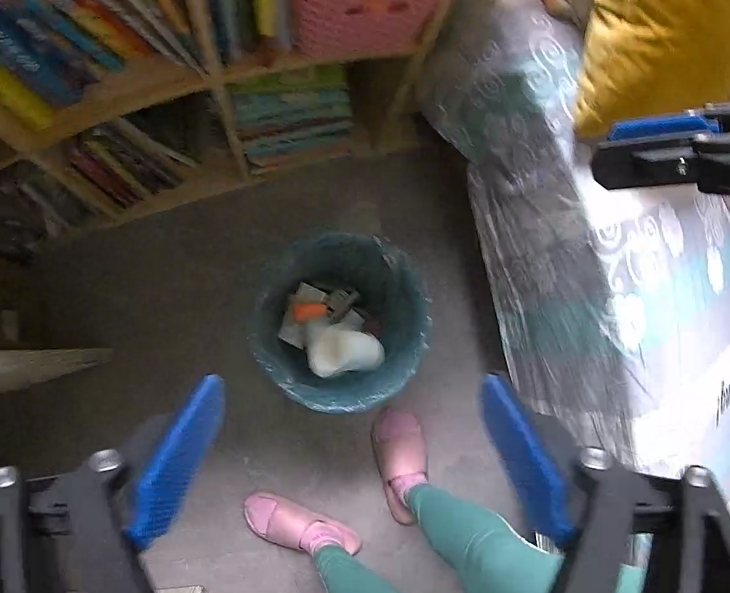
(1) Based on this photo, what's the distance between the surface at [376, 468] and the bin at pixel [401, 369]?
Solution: About 33.7 cm, straight-line.
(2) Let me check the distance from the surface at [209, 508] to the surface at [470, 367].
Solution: I get 63.8 cm.
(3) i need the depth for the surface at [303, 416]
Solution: I'd say 76.3 cm.
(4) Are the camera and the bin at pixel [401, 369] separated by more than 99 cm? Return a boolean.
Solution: false
